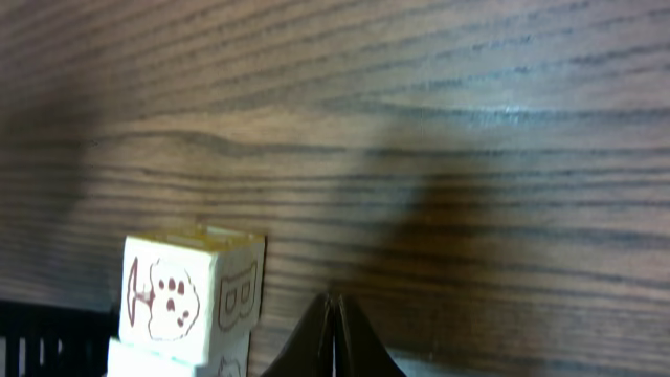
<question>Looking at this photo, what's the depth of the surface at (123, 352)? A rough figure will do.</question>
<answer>Approximately 0.09 metres.</answer>
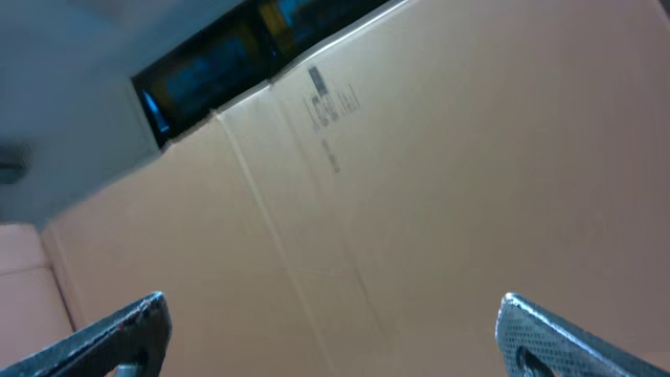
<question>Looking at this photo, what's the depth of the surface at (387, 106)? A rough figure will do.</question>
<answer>Approximately 0.67 metres.</answer>
